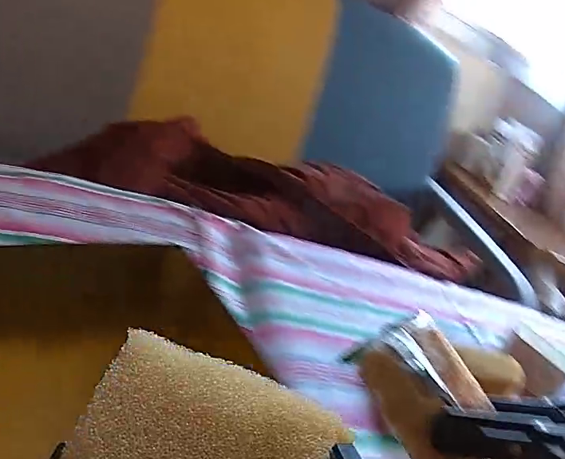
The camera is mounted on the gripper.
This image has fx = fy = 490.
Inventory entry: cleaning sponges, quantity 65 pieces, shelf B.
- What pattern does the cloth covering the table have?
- Stripes
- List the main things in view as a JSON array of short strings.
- ["yellow sponge", "striped cloth", "dark red cloth", "grey, yellow and blue backrest", "brown box or tray", "clear wrapped item", "black gripper parts"]
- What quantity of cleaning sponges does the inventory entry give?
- 65 pieces
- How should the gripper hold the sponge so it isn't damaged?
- Gently, without squeezing it hard
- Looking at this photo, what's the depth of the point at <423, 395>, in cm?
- 20.7 cm
